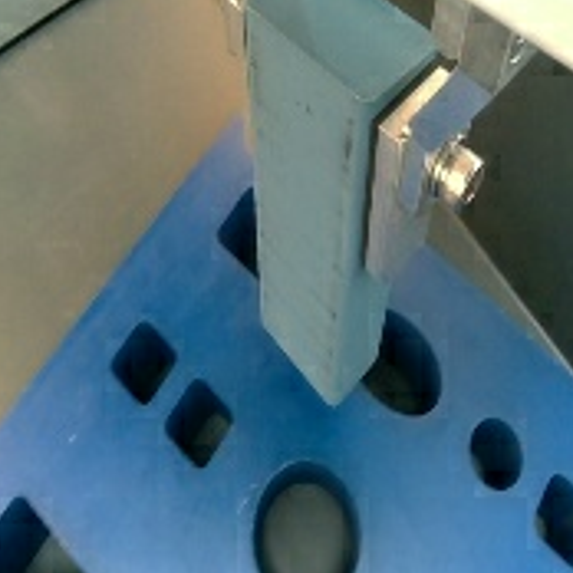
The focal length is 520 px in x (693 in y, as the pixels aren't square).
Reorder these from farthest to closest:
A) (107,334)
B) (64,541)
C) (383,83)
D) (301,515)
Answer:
(301,515) > (107,334) > (64,541) > (383,83)

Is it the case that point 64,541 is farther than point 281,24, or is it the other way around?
point 64,541

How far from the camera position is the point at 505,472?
0.222 meters

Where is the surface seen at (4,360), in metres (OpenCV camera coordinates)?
(-0.152, 0.030, 0.281)

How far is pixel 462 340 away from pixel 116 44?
0.872 ft

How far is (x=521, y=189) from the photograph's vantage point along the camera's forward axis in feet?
0.866

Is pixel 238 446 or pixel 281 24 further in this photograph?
pixel 238 446

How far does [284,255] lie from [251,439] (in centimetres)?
8.2

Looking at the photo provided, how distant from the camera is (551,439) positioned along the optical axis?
21.2cm

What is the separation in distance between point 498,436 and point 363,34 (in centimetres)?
16.0

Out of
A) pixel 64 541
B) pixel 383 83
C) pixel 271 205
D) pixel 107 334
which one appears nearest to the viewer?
pixel 383 83

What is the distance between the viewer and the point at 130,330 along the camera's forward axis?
0.231 meters

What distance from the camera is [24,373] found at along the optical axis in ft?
0.916

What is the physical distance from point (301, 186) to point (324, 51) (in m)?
0.030

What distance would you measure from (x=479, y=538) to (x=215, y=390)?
117mm

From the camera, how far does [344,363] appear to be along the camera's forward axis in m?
0.165

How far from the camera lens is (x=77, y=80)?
1.109 feet

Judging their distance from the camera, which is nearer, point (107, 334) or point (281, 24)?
point (281, 24)

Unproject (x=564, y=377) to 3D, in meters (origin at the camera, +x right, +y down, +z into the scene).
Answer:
(0.122, 0.030, 0.220)

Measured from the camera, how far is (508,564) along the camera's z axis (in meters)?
0.197

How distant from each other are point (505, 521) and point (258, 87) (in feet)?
0.531

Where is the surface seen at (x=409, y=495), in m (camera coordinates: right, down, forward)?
(0.050, 0.064, 0.206)

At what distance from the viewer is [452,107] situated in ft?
0.351
